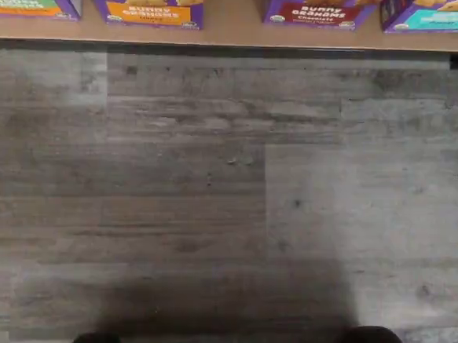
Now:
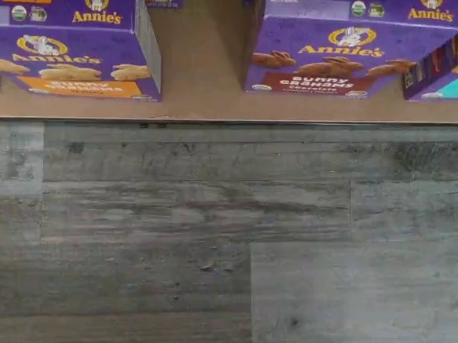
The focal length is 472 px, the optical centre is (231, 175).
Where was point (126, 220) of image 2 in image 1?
[170, 126]
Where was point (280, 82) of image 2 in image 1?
[292, 12]
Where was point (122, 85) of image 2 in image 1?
[180, 11]
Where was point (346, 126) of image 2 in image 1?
[338, 57]
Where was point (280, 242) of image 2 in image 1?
[287, 144]
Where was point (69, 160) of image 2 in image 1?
[126, 80]
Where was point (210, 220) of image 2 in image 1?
[234, 127]
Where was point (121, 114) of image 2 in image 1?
[171, 39]
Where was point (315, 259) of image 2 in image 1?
[313, 157]
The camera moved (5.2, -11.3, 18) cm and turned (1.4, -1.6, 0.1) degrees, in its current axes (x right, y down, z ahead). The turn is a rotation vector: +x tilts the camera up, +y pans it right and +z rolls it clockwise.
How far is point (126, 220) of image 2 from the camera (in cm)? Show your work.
Same point in image 1: (170, 126)
Lens distortion: small
Corrected for the turn = (170, 126) rotated by (-1.4, 1.6, -0.1) degrees = (183, 138)
Parallax in y = 138 − 220 = -82 px
Pixels from centre = 138 − 175 = -37 px
Depth = (focal length × move down − pixels from centre × move ahead) ÷ parallax = (472 × (-11.3) − (-37) × 18) ÷ (-82) = (-5333.6 − (-666)) ÷ (-82) = -4667.6 ÷ (-82) = 56.9 cm
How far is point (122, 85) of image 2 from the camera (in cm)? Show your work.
Same point in image 1: (180, 11)
Lens distortion: small
Corrected for the turn = (180, 11) rotated by (-1.4, 1.6, -0.1) degrees = (193, 24)
Parallax in x = 193 − 122 = 71 px
Pixels from centre = 193 − 231 = -38 px
Depth = (focal length × move right − pixels from centre × move ahead) ÷ parallax = (472 × 5.2 − (-38) × 18) ÷ 71 = (2454.4 − (-684)) ÷ 71 = 3138.4 ÷ 71 = 44.2 cm
